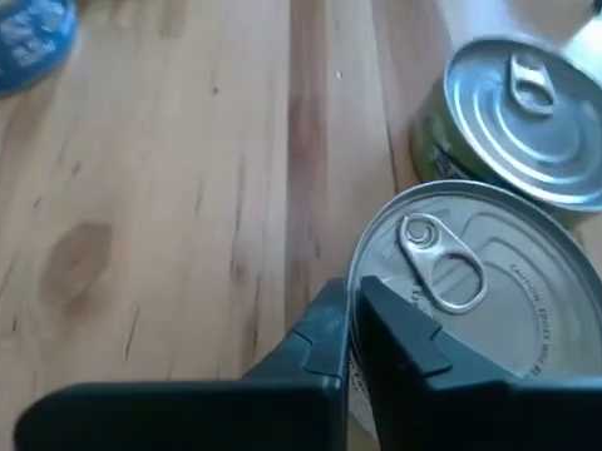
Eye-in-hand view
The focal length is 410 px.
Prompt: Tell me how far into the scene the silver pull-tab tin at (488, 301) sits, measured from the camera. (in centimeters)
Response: 11.8 centimeters

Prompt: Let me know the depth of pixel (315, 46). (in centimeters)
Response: 17.6 centimeters

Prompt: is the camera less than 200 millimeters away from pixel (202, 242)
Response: yes

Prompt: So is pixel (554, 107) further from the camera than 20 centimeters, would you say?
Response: no

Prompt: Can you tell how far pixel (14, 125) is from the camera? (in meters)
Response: 0.137 meters

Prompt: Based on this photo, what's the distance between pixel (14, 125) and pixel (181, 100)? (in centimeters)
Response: 5.4 centimeters

